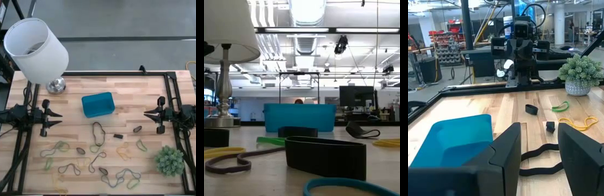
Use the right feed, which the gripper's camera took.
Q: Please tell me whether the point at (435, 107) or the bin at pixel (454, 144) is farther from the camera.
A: the point at (435, 107)
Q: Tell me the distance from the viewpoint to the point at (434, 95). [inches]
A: 23.6 in
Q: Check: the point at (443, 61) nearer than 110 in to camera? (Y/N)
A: N
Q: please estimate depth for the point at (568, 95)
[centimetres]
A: 48.3 cm
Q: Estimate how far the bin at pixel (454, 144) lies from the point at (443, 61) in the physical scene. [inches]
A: 147.1 in
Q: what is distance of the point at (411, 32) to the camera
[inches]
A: 145.7 in
